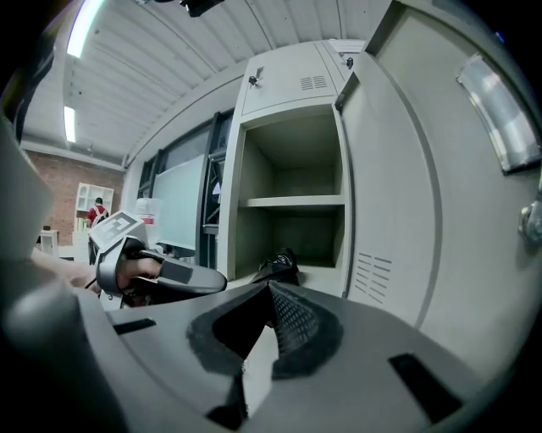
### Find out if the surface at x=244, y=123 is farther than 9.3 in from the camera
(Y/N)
Y

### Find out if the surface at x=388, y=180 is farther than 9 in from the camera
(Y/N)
N

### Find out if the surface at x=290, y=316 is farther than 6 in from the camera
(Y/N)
N

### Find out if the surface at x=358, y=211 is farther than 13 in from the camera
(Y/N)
N

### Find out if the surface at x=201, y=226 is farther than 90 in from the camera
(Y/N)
N

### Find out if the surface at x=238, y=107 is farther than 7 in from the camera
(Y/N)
Y

